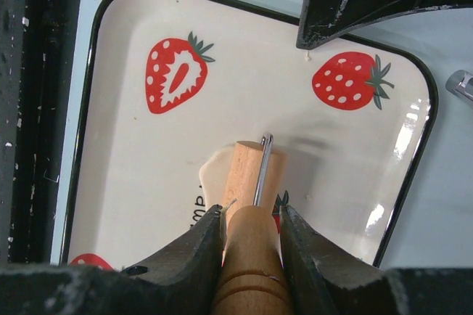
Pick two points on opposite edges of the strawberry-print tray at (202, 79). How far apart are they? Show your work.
Real size ≈ 26.6 cm
Edges: (81, 122), (414, 169)
Size in the image = √((414 - 81)² + (169 - 122)²) = 336 px
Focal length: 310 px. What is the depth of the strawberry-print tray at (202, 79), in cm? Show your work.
Distance = focal length · real size / size in the image = 310 · 26.6 / 336 = 24.5 cm
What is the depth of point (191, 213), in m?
0.269
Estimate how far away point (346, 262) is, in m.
0.077
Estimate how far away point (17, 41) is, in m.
0.234
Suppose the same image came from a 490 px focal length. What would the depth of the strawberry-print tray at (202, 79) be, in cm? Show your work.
Distance = focal length · real size / size in the image = 490 · 26.6 / 336 = 38.8 cm
